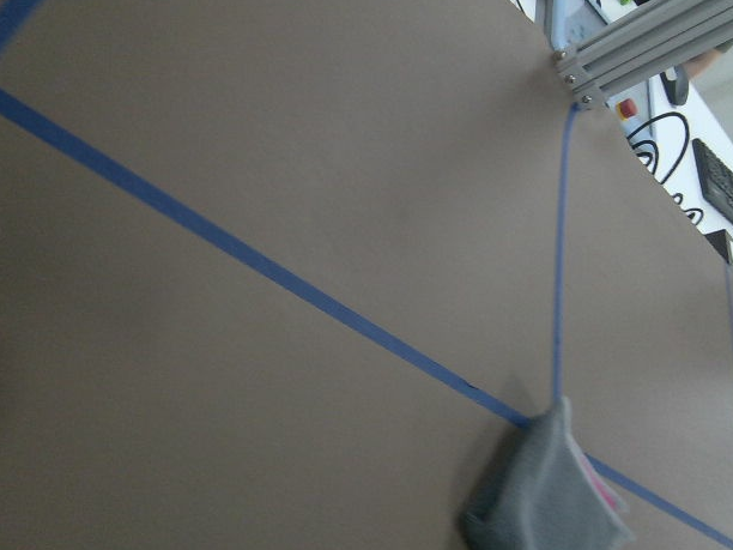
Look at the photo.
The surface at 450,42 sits 451 millimetres from the camera.
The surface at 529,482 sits 337 millimetres from the camera.
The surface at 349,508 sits 284 millimetres from the camera.
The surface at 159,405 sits 246 millimetres from the camera.
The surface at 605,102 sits 537 millimetres from the camera.
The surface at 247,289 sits 293 millimetres from the camera.
